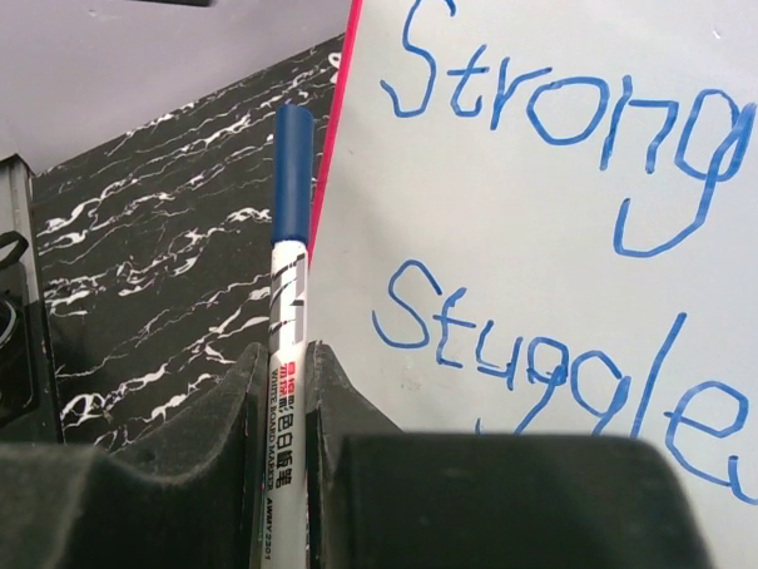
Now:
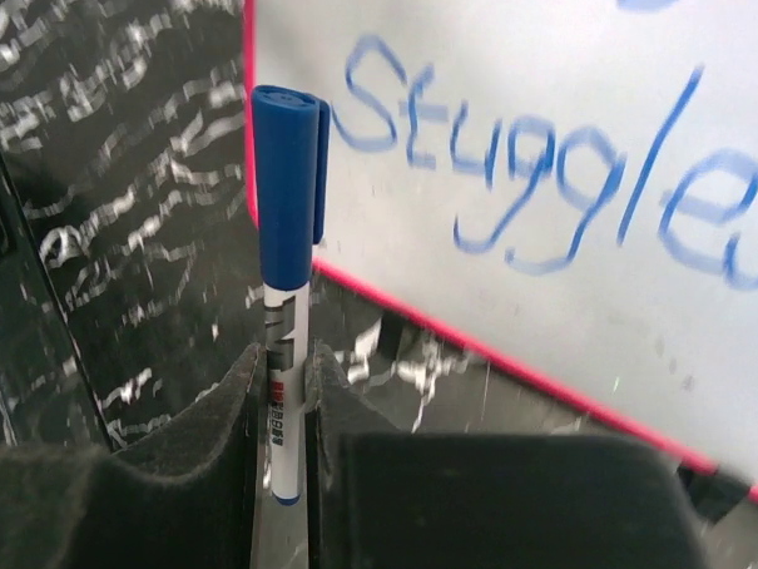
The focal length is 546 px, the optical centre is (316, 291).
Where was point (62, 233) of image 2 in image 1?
[87, 397]
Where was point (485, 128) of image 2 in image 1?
[508, 342]
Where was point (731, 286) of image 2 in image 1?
[739, 497]
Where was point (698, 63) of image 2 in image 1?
[683, 306]
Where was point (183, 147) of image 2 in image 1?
[219, 331]
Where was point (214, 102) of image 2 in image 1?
[253, 296]
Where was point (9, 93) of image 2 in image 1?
[67, 266]
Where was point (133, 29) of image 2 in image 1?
[191, 233]
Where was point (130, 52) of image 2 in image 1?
[185, 247]
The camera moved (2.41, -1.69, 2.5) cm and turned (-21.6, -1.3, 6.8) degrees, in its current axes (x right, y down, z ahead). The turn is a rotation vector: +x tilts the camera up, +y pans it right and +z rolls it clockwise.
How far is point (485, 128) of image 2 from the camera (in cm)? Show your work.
Match in image 1: (508, 342)
Lens distortion: small
Without the rotation = (508, 342) rotated by (21.6, 1.3, -6.8) degrees = (523, 106)
Disparity in x = 523 - 485 = 38 px
Pixels from centre = 523 - 316 = 207 px
Depth = (focal length * move right - pixels from centre * move ahead) / disparity = (546 * 2.41 - 207 * 2.5) / 38 = (1315.86 - 517.5) / 38 = 798.36 / 38 = 21.0 cm
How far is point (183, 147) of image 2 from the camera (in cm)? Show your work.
Match in image 1: (219, 331)
Lens distortion: small
Without the rotation = (219, 331) rotated by (21.6, 1.3, -6.8) degrees = (221, 132)
Disparity in x = 221 - 183 = 38 px
Pixels from centre = 221 - 316 = -95 px
Depth = (focal length * move right - pixels from centre * move ahead) / disparity = (546 * 2.41 - (-95) * 2.5) / 38 = (1315.86 - (-237.5)) / 38 = 1553.36 / 38 = 40.9 cm
